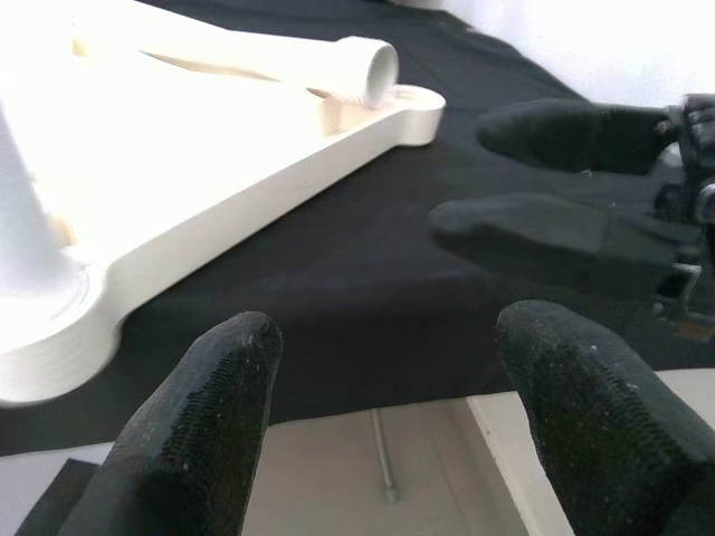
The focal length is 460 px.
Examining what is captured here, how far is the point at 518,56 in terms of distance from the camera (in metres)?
0.661

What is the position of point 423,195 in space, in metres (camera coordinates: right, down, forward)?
(0.040, -0.049, 0.313)

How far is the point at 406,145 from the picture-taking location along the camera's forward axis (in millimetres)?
368

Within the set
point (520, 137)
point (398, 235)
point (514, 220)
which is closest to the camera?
point (514, 220)

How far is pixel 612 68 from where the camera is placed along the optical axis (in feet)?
1.720

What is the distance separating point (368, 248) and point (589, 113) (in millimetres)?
130

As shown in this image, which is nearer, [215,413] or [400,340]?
[215,413]

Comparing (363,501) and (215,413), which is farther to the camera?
(363,501)

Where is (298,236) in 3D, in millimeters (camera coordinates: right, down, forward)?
(-39, -18, 267)

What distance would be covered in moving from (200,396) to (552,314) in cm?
6.5

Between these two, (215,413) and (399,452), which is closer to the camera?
(215,413)

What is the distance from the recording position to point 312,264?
250 millimetres

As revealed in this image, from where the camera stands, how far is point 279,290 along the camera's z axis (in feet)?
0.771

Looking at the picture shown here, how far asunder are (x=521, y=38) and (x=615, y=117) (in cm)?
59.5

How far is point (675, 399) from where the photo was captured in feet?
0.213

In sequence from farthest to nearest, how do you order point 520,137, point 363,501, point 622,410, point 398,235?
1. point 363,501
2. point 398,235
3. point 520,137
4. point 622,410

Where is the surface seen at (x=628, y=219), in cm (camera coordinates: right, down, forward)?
(7.8, -1.4, 13.6)

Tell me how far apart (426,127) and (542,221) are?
241 mm

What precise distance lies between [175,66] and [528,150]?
31.0cm

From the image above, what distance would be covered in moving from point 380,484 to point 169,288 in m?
0.721

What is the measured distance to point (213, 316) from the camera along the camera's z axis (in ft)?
0.733

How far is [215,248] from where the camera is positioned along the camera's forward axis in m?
0.243

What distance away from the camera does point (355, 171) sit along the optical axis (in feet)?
1.073
